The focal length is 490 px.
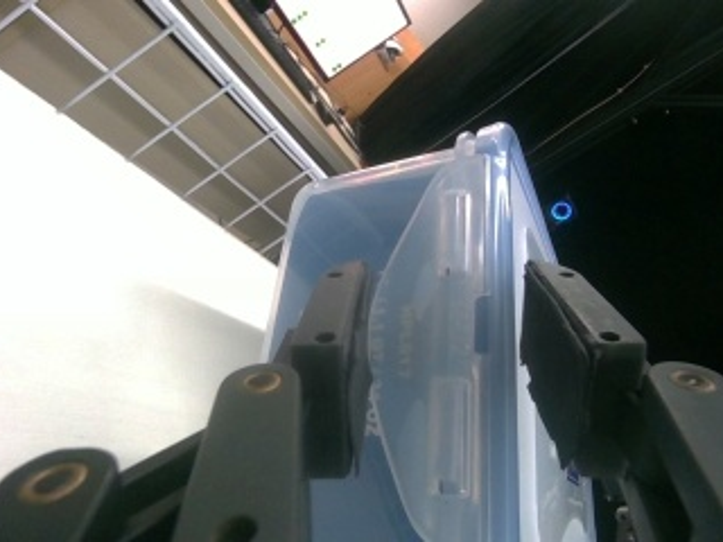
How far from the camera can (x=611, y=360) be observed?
0.235 ft

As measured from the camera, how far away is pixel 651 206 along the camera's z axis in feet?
3.93

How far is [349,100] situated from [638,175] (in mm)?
1220

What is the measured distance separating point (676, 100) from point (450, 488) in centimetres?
144.9

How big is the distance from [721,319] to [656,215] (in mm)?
295

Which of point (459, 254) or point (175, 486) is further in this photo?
point (459, 254)

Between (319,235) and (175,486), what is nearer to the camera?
(175,486)

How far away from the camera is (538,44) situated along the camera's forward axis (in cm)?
154.1

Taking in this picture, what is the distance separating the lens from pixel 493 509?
8.7cm

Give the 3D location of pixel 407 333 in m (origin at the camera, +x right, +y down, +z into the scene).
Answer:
(0.011, 0.014, 0.111)

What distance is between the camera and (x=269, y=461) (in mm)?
58

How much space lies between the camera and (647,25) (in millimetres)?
1177

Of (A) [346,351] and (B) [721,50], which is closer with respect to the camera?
(A) [346,351]

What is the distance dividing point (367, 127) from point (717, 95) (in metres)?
1.20

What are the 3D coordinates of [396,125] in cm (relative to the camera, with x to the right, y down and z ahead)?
(13.8, -55.9, 187.8)

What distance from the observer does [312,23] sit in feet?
5.05

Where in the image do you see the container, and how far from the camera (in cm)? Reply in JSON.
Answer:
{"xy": [419, 260], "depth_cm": 11.7}

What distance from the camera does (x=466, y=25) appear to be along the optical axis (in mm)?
1733
